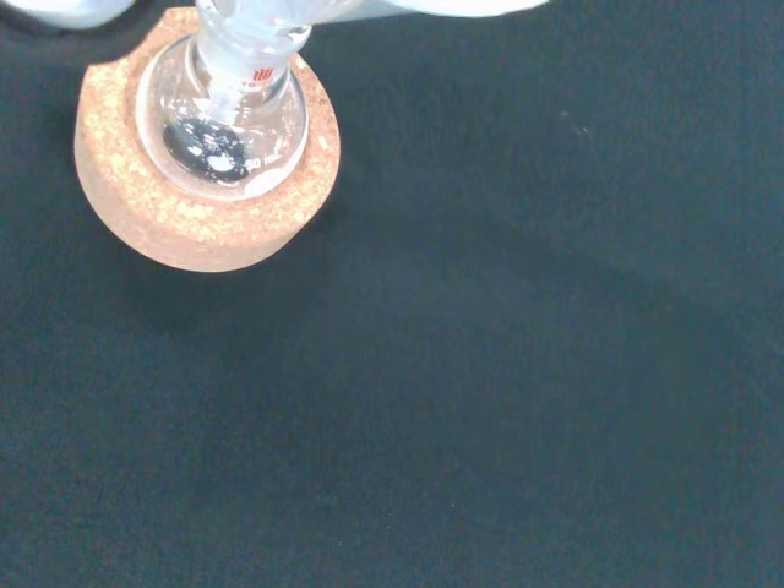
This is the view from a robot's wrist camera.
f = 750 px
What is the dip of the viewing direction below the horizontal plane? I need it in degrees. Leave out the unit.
61
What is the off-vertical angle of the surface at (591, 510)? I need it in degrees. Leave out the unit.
90
